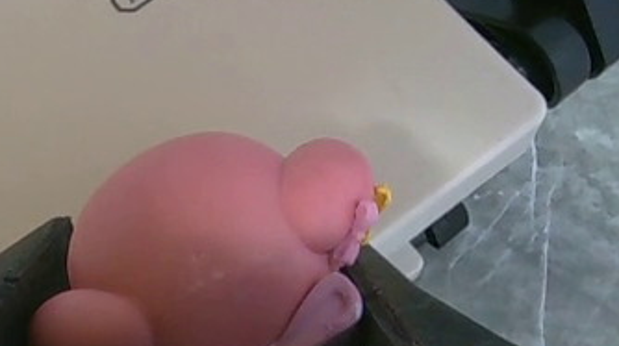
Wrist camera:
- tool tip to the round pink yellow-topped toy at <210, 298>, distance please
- approx 0.04 meters
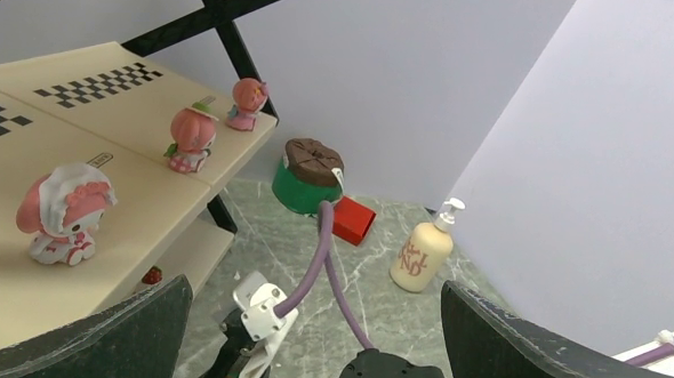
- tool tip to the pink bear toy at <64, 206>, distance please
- approx 0.18 meters
